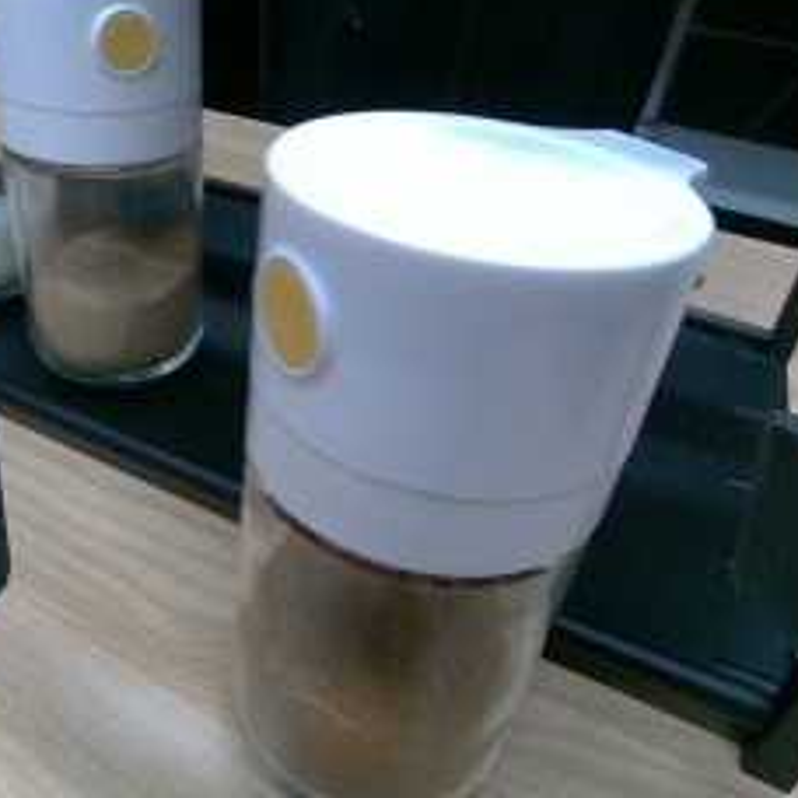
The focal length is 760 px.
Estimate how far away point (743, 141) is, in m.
1.60
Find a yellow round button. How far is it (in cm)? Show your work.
Pixel: (288, 306)
Opposite edges: (272, 265), (305, 364)
Span in the image = √((305 - 272)² + (364 - 265)²) = 104 px
Real span ≈ 1.4 cm
Depth = focal length × real span / span in the image = 760 × 1.4 / 104 = 10.2 cm
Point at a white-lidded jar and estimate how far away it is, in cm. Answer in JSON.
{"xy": [92, 29], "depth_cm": 18.6}
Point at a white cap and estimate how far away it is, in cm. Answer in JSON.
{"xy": [484, 246], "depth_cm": 8.3}
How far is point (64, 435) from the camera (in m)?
0.25
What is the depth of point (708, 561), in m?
0.21
